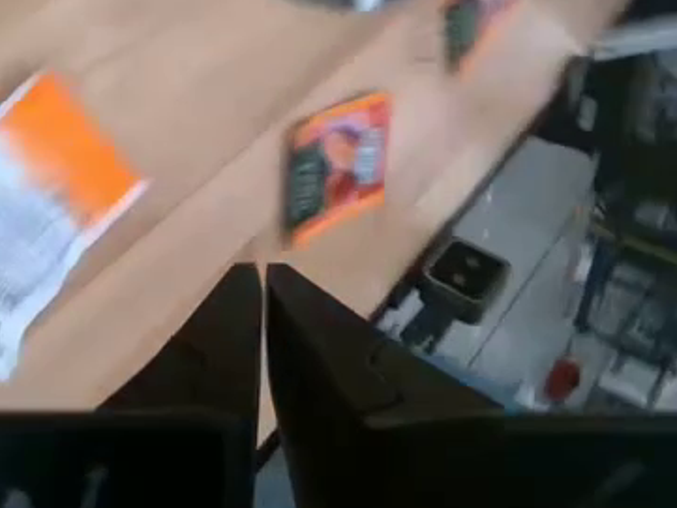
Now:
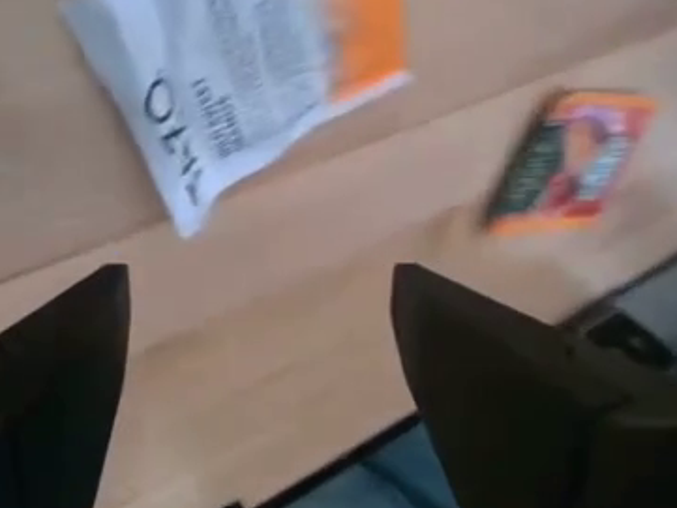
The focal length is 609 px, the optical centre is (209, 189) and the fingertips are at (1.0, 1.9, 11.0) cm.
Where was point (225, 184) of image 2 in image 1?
[26, 323]
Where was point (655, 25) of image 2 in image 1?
[360, 39]
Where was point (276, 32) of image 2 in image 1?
[9, 213]
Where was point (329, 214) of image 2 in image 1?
[134, 297]
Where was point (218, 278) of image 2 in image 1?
[56, 386]
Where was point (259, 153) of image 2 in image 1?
[41, 293]
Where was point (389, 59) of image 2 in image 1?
[121, 181]
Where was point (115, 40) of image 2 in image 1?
out of view
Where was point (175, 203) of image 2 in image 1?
out of view
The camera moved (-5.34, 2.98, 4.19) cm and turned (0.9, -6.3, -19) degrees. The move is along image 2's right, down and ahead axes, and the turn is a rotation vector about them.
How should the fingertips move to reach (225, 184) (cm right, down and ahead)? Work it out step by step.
Match in image 1: (26, 323)
Lens distortion: small
With the camera's turn undone = (26, 323) rotated by (-0.9, 6.3, 19) degrees = (62, 274)
Shift in x = 62 - 225 = -163 px
Pixels from centre = 62 - 209 = -147 px
Depth = (focal length * move right - pixels from centre * move ahead) / shift = (609 * (-5.34) - (-147) * 4.19) / (-163) = (-3252.06 - (-615.93)) / (-163) = -2636.13 / (-163) = 16.2 cm
Right of the camera = (x - centre x) * depth / focal length = (225 - 209) * 16.2 / 609 = 0.4 cm
Down from the camera = (y - centre y) * depth / focal length = (184 - 189) * 16.2 / 609 = -0.1 cm
Offset = (right, down, depth) - fingertips = (0.4, -0.1, 16.2) - (1.0, 1.9, 11.0) = (-0.6, -2.0, 5.2) cm
Would closing now pinch that exact spot? no
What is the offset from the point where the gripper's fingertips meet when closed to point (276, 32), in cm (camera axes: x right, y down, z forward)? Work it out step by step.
Match in image 1: (9, 213)
Lens distortion: small
With the camera's turn undone = (9, 213) rotated by (-0.9, 6.3, 19) degrees = (81, 168)
Shift in x = 81 - 276 = -195 px
Pixels from centre = 81 - 209 = -128 px
Depth = (focal length * move right - pixels from centre * move ahead) / shift = (609 * (-5.34) - (-128) * 4.19) / (-195) = (-3252.06 - (-536.32)) / (-195) = -2715.74 / (-195) = 13.9 cm
Right of the camera = (x - centre x) * depth / focal length = (276 - 209) * 13.9 / 609 = 1.5 cm
Down from the camera = (y - centre y) * depth / focal length = (32 - 189) * 13.9 / 609 = -3.6 cm
Offset = (right, down, depth) - fingertips = (1.5, -3.6, 13.9) - (1.0, 1.9, 11.0) = (0.5, -5.5, 2.9) cm
Would closing now pinch that exact spot? no
